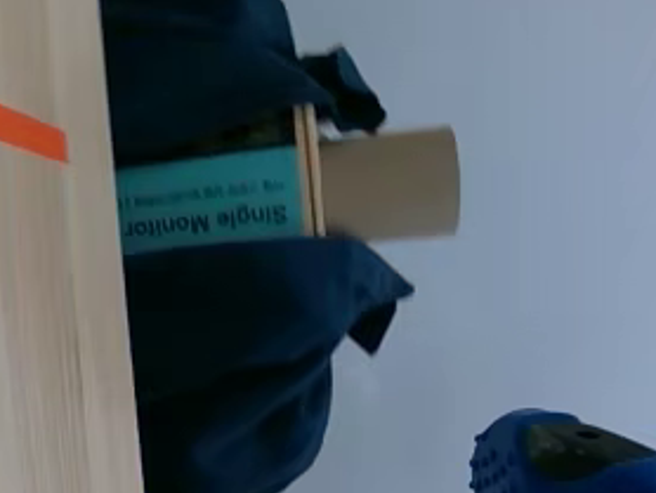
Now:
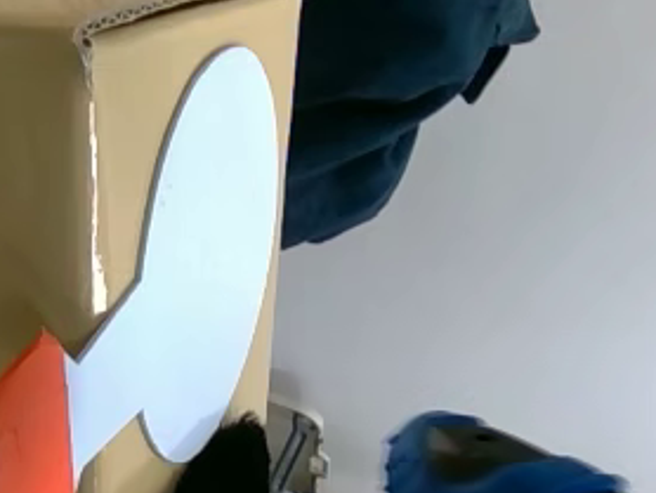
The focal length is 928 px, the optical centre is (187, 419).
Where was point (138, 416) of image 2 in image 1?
out of view
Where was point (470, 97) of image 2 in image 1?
[370, 348]
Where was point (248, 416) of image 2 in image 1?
out of view
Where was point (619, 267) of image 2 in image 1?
hidden
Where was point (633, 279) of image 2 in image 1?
hidden
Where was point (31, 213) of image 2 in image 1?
out of view
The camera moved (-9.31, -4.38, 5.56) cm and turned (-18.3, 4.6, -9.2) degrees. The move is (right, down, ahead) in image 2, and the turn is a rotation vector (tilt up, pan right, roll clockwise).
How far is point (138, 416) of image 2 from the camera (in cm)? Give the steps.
In image 1: out of view, so can't triangulate
Depth by eye ~ 14.1 cm
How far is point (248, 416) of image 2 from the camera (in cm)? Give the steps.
In image 1: out of view, so can't triangulate
Depth by eye ~ 19.4 cm
